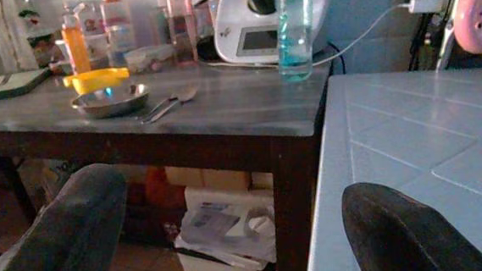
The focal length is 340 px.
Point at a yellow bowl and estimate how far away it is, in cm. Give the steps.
Pixel: (87, 82)
Endpoints: (67, 87), (129, 73)
Size in pixels = sqrt((129 - 67)**2 + (87 - 73)**2) = 64 px
Real size ~ 13.6 cm
Depth = focal length * real size / size in pixels = 340 * 13.6 / 64 = 72.2 cm
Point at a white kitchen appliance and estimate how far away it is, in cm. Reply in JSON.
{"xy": [246, 32], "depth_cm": 85.5}
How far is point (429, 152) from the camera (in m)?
0.349
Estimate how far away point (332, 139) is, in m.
0.412
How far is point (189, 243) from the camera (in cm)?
96.4
